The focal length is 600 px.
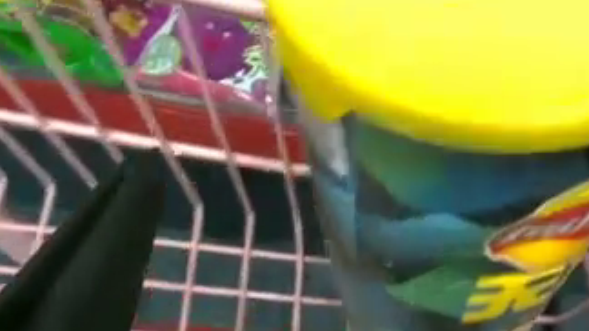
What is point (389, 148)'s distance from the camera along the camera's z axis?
0.08m

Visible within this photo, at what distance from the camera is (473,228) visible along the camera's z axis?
8.9cm

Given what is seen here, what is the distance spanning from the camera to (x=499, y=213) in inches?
3.36

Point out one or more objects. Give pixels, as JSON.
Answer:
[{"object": "can", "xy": [502, 79]}]

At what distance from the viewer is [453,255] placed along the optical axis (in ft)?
0.32

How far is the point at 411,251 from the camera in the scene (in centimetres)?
10.0

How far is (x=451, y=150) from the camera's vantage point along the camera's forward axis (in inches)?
2.98

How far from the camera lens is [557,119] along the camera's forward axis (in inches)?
2.70
